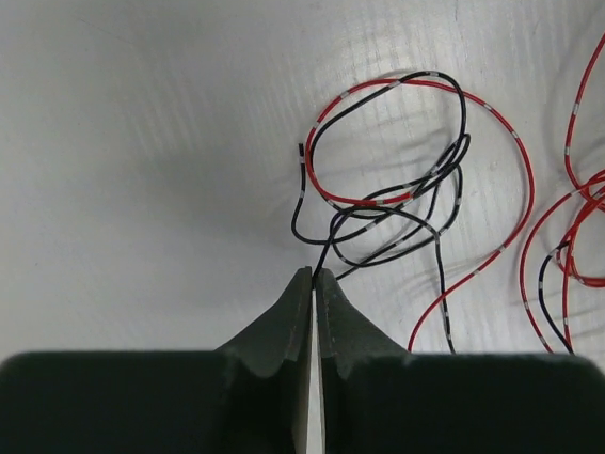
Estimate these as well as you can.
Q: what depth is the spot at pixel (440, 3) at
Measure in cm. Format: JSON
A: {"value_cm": 13.1}
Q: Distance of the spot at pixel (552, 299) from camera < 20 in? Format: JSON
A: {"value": true}
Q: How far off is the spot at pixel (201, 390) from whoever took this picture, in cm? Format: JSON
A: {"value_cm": 3.2}
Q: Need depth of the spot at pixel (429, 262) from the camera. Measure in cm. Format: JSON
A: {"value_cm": 16.3}
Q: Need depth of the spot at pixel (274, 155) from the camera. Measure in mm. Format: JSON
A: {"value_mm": 148}
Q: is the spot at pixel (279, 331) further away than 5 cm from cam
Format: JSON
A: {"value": true}
